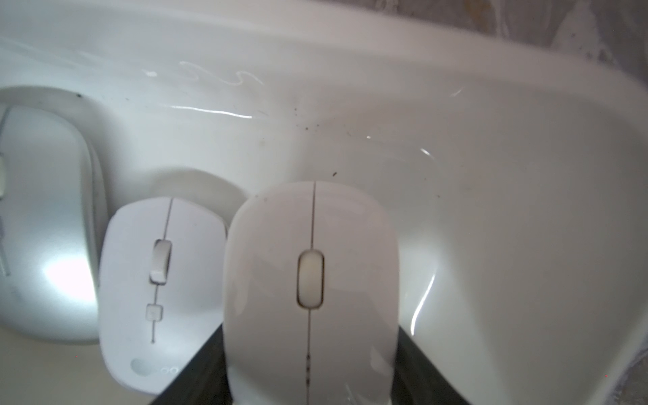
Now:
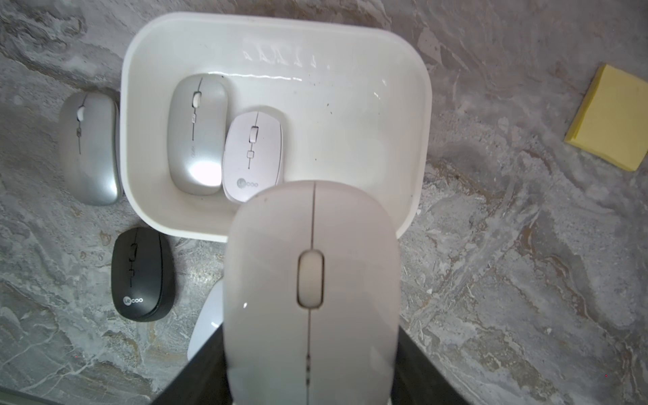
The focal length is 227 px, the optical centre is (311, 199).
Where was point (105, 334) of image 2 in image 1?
out of view
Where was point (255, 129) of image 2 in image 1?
[163, 248]
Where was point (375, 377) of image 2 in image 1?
moved
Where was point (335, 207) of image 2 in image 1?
moved
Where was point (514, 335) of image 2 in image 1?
out of view
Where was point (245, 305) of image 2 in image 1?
moved
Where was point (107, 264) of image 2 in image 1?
out of view
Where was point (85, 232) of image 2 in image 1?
out of view
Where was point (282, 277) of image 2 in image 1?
moved
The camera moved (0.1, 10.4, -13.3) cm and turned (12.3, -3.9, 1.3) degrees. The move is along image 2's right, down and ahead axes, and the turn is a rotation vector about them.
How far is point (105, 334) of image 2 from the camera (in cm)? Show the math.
Same point in image 1: out of view, so can't triangulate
Estimated depth ~ 27.1 cm
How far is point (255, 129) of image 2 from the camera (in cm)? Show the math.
Same point in image 1: (163, 248)
Lens distortion: small
Without the rotation = (163, 248) rotated by (-12.3, 3.9, -1.3) degrees = (176, 302)
Parallax in y = 302 - 129 = 173 px
Pixels from centre = 302 - 199 = 103 px
Depth = (focal length * move down - pixels from centre * move ahead) / parallax = (227 * 10.4 - 103 * (-13.3)) / 173 = (2360.8 - (-1369.9)) / 173 = 3730.7 / 173 = 21.6 cm
